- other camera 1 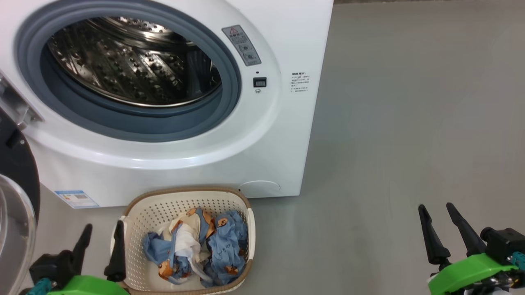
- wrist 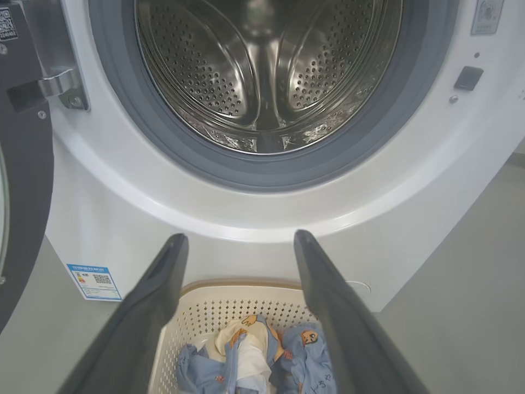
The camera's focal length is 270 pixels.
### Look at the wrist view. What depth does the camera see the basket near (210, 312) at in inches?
17.7 inches.

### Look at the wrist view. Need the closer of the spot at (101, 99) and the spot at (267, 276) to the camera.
The spot at (101, 99).

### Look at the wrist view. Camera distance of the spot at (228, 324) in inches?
18.4 inches.

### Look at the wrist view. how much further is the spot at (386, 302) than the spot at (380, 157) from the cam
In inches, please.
8.4 inches.

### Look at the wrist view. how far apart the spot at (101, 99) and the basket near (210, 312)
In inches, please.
14.1 inches.

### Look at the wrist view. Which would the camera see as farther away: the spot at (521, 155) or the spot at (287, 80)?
The spot at (521, 155).

